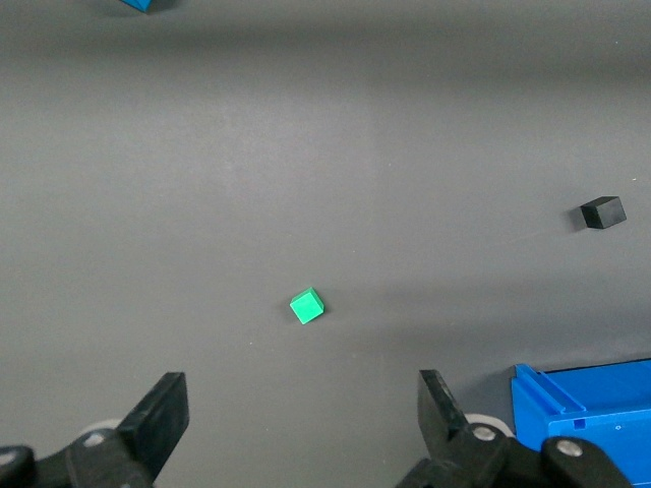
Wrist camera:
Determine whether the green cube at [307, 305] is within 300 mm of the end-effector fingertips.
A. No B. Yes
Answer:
A.
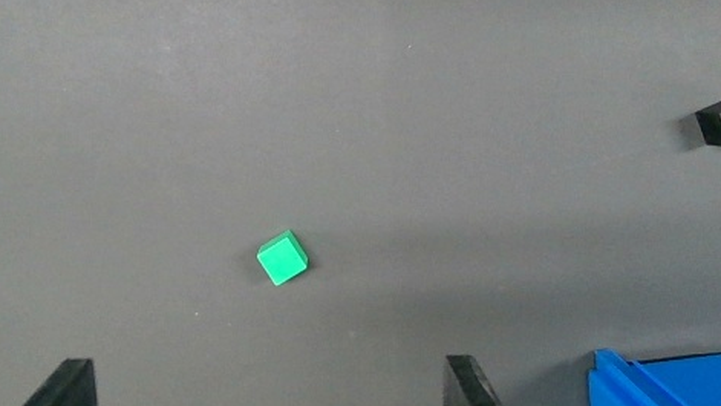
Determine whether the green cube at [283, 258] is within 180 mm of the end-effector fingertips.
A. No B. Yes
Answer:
A.
